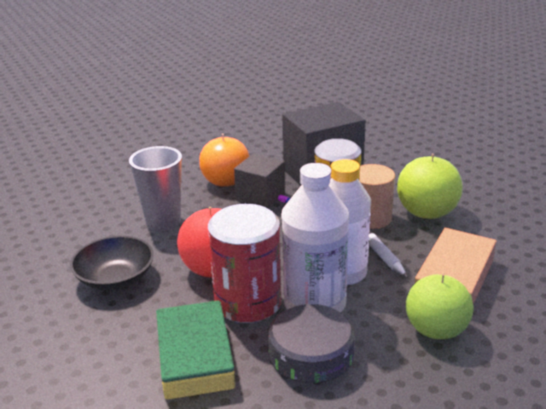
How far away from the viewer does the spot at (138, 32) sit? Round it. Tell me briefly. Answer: Close to 66 inches.
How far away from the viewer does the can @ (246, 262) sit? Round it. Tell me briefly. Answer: Close to 28 inches.
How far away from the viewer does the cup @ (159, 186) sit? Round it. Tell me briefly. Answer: Close to 34 inches.
